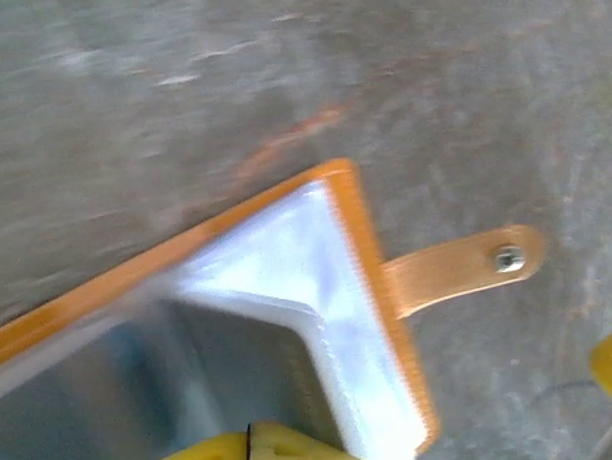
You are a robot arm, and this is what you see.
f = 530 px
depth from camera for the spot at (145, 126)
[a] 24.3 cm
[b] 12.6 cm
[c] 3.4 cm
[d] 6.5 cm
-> b
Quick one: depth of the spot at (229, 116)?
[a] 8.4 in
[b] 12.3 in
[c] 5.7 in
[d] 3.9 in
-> c
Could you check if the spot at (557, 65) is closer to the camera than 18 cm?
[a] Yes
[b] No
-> b
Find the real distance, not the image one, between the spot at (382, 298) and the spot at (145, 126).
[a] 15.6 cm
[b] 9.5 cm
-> b
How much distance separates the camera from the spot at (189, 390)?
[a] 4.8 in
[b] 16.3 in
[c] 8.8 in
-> a
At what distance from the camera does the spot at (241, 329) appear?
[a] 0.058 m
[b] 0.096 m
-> b
